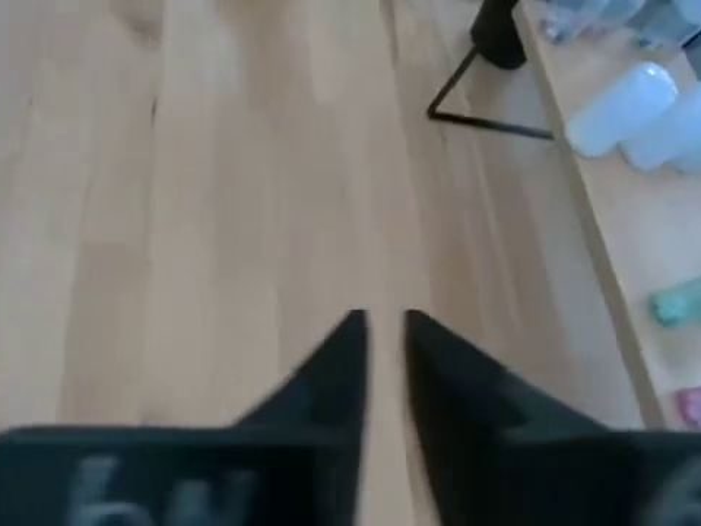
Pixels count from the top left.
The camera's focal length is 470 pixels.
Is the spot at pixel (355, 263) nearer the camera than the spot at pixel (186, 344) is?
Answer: No
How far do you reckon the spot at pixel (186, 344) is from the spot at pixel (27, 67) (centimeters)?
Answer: 26.7 cm
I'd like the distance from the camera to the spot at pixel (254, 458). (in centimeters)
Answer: 3.4 cm
